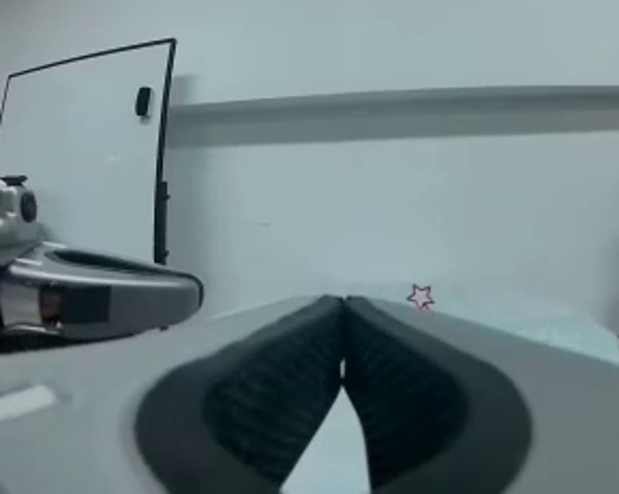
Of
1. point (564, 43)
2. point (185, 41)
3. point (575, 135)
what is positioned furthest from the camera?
point (185, 41)

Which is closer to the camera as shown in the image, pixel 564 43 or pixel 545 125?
pixel 564 43

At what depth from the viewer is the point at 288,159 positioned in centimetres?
135.0

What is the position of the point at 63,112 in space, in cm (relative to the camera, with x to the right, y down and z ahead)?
(-116.8, -53.2, 124.4)

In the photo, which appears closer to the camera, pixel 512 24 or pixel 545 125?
pixel 512 24

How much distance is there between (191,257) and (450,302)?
1104mm

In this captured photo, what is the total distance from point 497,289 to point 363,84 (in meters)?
0.992

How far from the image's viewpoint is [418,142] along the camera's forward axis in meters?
1.224

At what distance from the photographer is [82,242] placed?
1.279 meters

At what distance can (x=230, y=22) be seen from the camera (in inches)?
45.92

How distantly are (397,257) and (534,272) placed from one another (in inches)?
22.87

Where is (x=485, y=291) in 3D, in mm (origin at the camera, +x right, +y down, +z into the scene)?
(627, 193, 1122)

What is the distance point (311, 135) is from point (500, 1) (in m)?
1.002

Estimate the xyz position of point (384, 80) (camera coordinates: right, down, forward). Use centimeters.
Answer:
(27.7, -60.9, 106.4)

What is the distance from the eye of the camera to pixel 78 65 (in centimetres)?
120.1

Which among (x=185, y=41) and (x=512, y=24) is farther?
(x=185, y=41)

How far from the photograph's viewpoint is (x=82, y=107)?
121.2cm

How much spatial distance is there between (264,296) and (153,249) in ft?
1.637

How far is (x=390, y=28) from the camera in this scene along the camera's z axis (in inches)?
40.47

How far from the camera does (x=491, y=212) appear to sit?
1.202 metres

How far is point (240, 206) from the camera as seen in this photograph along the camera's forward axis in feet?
4.671

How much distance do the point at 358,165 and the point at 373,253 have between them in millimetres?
365

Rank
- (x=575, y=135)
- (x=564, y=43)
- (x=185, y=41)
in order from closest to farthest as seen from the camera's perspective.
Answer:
1. (x=564, y=43)
2. (x=575, y=135)
3. (x=185, y=41)
